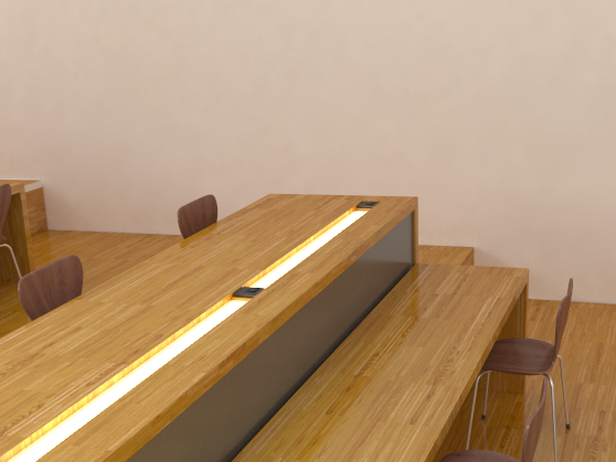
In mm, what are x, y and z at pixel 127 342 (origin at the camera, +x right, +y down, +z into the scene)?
(-535, 330, 2862)

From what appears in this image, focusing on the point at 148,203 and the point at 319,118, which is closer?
the point at 319,118

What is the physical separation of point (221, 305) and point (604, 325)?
9.99ft

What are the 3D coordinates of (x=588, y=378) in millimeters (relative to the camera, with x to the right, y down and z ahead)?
(1359, 721, 4835)

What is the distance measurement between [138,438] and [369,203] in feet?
8.45

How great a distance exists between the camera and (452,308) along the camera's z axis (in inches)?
160

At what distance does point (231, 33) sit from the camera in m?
6.37

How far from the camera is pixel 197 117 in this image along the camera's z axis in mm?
6595

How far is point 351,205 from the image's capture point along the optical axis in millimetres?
4607

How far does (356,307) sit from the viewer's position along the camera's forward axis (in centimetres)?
390

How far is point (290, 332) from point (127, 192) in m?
3.94

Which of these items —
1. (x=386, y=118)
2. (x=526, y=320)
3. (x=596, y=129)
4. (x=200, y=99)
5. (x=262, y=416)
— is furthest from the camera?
(x=200, y=99)

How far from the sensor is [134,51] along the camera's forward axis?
6637 millimetres

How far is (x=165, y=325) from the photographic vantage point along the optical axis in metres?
3.00

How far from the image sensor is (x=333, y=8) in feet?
20.1

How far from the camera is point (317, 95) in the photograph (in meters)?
6.27

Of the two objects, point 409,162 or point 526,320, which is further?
point 409,162

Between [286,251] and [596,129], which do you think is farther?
[596,129]

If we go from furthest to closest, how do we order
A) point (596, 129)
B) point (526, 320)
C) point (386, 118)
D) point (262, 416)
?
point (386, 118) > point (596, 129) > point (526, 320) > point (262, 416)

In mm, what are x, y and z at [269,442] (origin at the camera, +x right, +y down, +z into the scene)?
(-112, 629, 2873)

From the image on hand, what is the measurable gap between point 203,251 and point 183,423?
4.75 ft

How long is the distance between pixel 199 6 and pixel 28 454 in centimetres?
465

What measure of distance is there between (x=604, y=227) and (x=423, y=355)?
8.91ft
